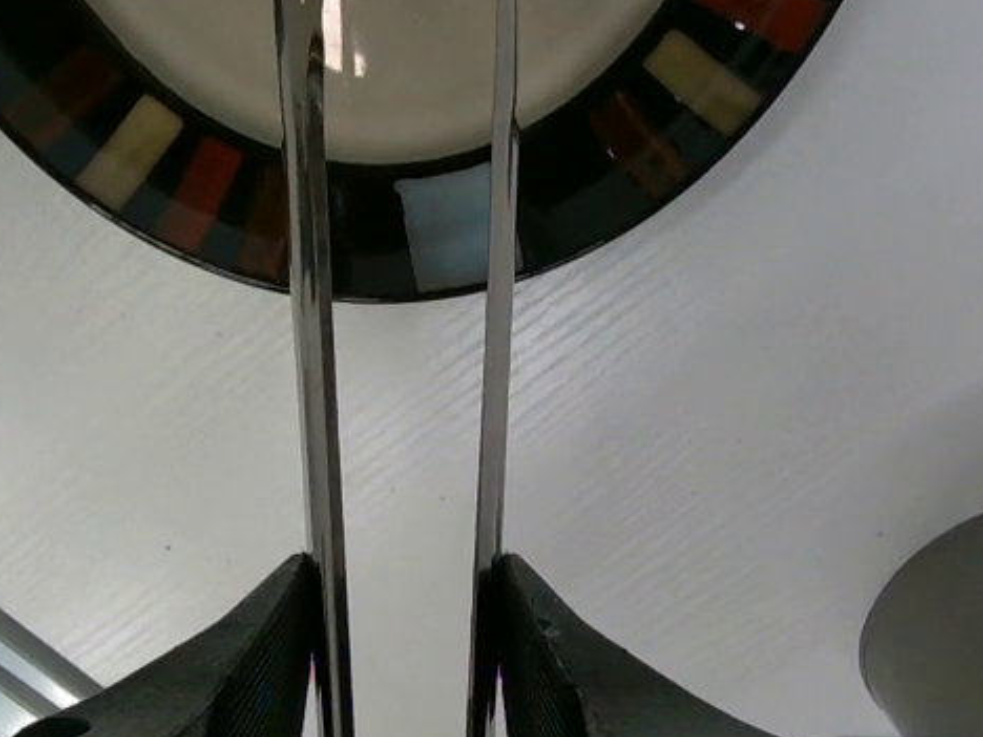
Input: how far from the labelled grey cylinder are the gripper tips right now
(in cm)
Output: 19.5cm
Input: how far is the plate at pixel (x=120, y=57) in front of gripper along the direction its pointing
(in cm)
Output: 11.6cm
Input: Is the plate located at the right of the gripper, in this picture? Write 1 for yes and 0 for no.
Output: 0
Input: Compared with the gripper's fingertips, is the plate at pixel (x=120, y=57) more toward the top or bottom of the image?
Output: top
